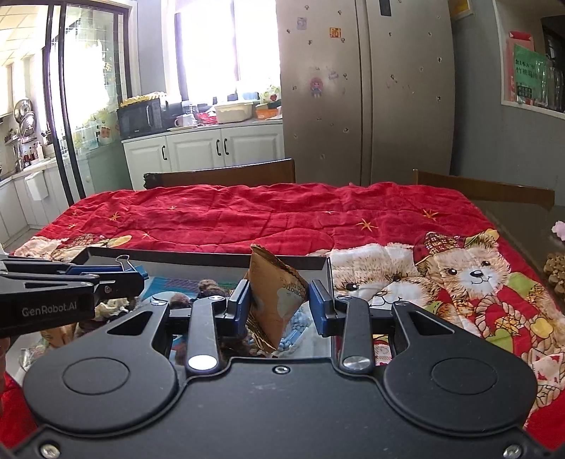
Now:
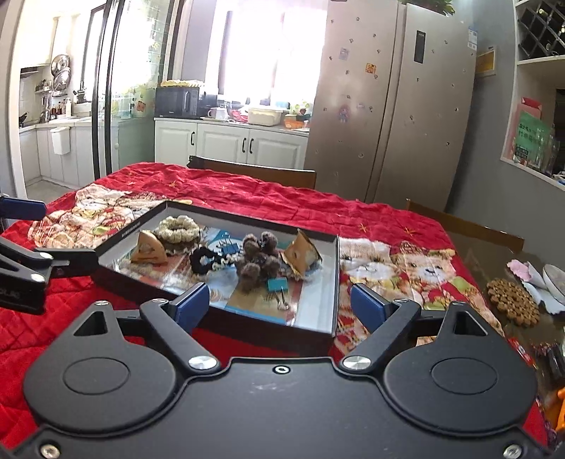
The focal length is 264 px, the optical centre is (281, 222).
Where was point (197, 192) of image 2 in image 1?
[140, 222]
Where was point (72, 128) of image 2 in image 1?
[45, 171]
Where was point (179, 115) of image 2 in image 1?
[145, 132]
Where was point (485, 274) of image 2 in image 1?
[536, 251]
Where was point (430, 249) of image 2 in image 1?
[466, 236]
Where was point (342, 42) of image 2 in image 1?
[296, 11]
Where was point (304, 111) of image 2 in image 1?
[275, 97]
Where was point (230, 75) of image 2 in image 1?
[190, 79]
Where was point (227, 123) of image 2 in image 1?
[196, 128]
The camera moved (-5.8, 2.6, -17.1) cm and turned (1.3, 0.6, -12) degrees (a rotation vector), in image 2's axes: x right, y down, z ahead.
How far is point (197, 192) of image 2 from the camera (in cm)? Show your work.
Match in image 1: (140, 222)
Lens distortion: too large to triangulate
Depth by eye ~ 60.4 cm
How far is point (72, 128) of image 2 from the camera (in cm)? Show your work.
Match in image 1: (45, 171)
Lens distortion: too large to triangulate
Depth by eye ~ 200.1 cm
